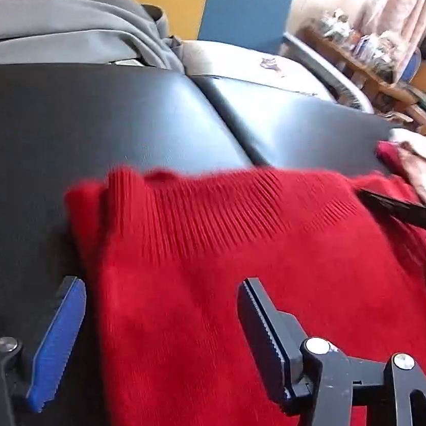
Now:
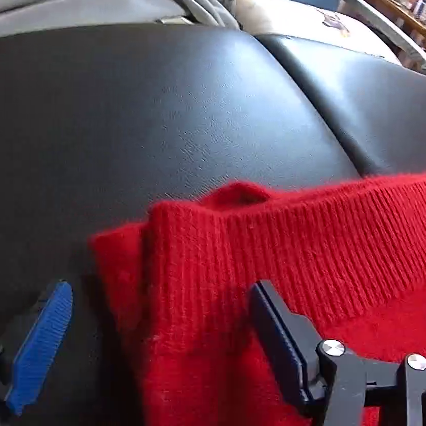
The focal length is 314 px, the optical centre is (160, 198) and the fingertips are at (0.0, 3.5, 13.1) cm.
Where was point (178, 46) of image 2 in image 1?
[125, 83]
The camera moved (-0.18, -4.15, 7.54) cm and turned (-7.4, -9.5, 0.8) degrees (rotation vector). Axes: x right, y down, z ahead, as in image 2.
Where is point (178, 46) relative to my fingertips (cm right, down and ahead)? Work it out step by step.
Same point in image 1: (125, 83)
Lens distortion: too large to triangulate
Depth: about 29.3 cm
Right of the camera: about 1.9 cm
Down from the camera: about -15.6 cm
From the fingertips = (right, down, depth) - fingertips = (1.9, -15.6, 29.3) - (0.0, 3.5, 13.1) = (1.9, -19.1, 16.2) cm
If I closed now, would that point be between the fingertips? no
